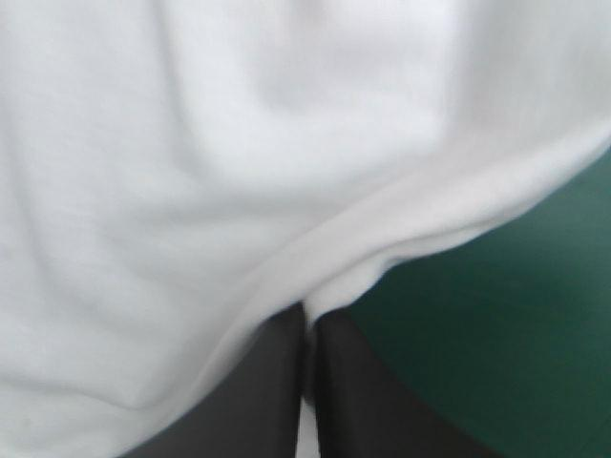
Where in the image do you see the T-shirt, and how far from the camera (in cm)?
column 240, row 163, 12.2 cm

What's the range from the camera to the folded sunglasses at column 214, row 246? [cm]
Not in view

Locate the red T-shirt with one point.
No red T-shirt in this image

